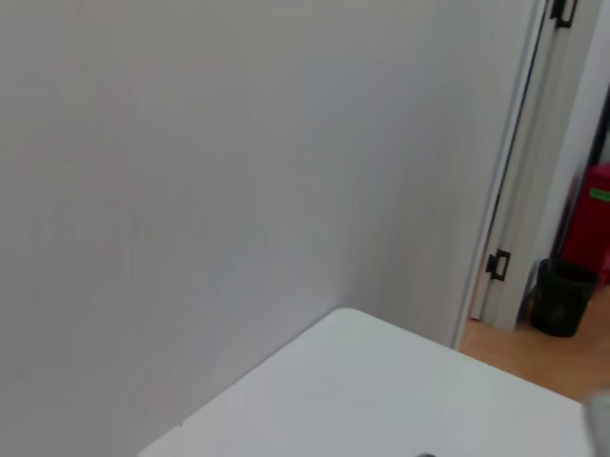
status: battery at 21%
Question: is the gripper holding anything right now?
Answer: nothing that i can see

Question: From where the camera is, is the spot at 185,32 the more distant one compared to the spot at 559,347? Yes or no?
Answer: no

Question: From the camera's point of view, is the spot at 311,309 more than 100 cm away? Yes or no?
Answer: no

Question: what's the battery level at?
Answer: the battery is at 21%.

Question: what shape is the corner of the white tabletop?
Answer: it's rounded.

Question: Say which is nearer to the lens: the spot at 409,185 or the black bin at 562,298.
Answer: spot at 409,185

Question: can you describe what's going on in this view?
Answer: a white tabletop sits next to a plain light grey panel that fills much of the view. off to the right there's a pale frame with dark hinges, and past it a black bin and something red on an orange-brown floor.

